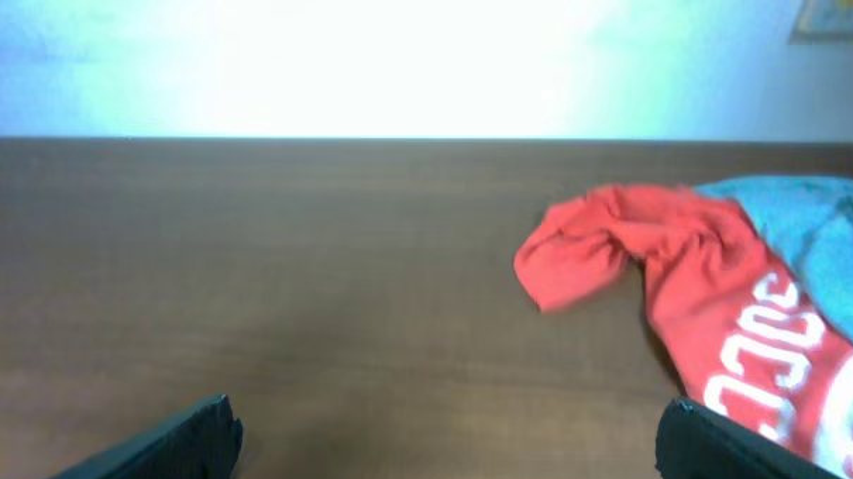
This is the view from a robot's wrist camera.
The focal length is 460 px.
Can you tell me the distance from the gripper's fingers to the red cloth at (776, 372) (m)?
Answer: 0.305 meters
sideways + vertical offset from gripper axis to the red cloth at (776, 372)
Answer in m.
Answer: right by 0.218 meters, down by 0.127 meters
